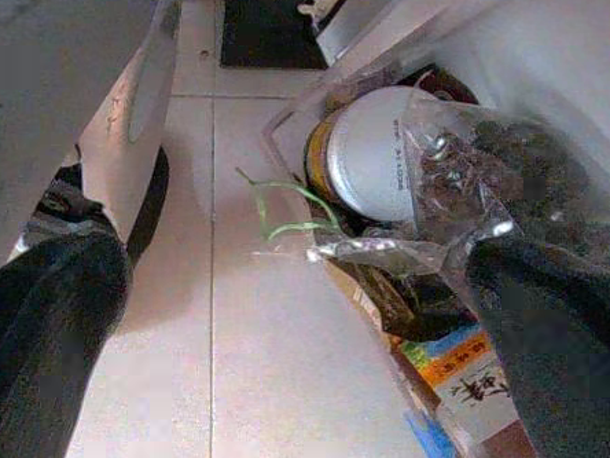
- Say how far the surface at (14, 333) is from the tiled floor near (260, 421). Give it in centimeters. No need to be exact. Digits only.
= 52
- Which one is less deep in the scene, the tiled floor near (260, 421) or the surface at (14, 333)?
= surface at (14, 333)
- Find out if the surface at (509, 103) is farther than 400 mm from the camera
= no
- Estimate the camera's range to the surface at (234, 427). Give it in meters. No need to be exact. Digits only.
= 0.55
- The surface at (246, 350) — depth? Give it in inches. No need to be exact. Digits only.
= 22
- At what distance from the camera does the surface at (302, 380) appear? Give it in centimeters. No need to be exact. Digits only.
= 56
